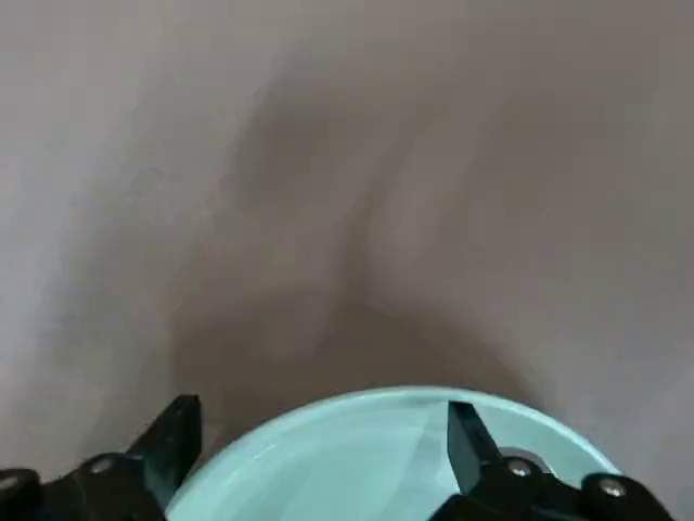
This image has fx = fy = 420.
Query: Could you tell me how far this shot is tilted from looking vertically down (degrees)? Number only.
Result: 11
